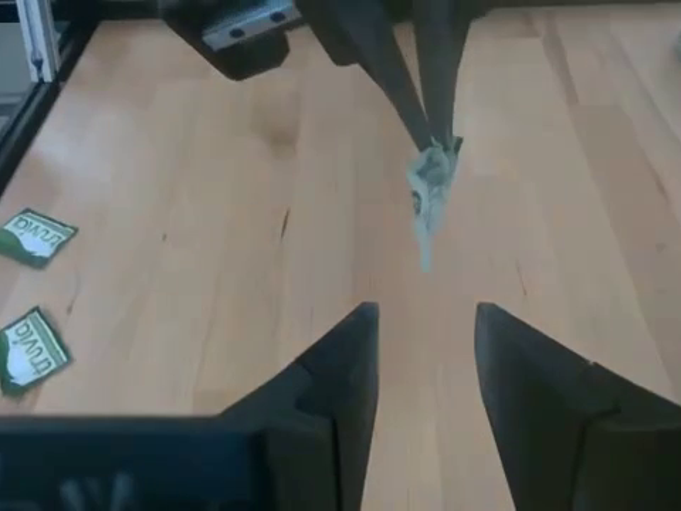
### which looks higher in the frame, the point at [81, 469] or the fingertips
The fingertips.

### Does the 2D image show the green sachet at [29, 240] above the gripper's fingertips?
Yes.

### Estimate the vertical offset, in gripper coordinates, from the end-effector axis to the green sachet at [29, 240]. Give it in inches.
Down 2 in.

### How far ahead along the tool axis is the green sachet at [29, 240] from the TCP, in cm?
Approximately 22 cm.

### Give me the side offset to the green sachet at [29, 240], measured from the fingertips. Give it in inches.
Left 11 in.

